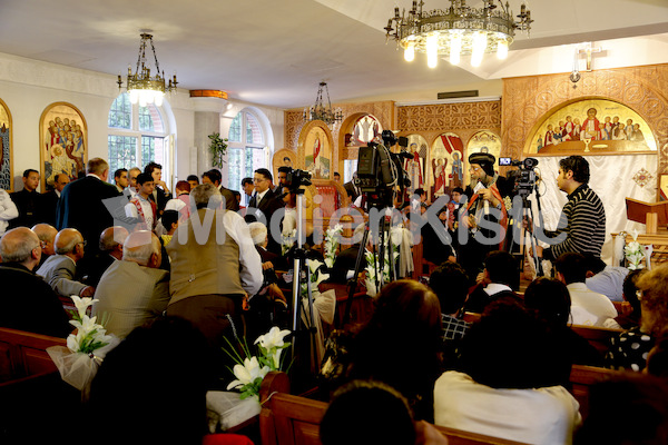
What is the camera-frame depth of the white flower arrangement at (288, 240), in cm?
643.0
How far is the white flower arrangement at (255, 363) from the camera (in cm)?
225.0
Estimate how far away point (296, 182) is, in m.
3.756
